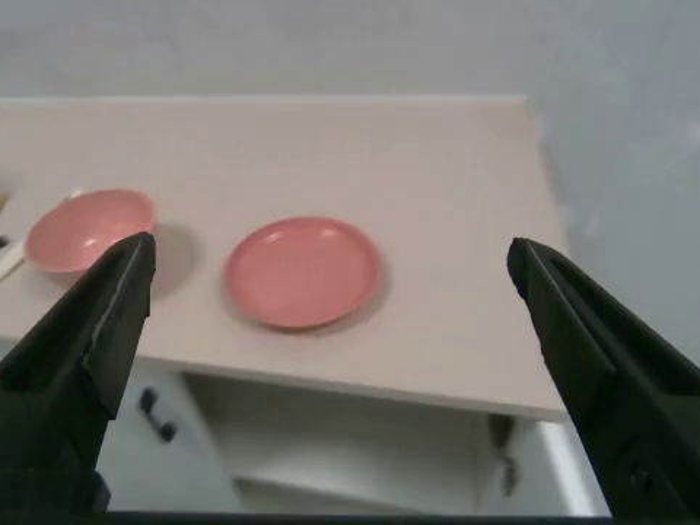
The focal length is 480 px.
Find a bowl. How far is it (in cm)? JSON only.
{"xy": [99, 218], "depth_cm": 59.8}
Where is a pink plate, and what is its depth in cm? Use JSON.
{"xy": [304, 267], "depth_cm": 56.5}
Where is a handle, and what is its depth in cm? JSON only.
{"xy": [164, 428], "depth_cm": 64.5}
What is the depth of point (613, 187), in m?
0.909
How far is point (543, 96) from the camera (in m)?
0.810
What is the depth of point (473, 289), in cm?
51.4
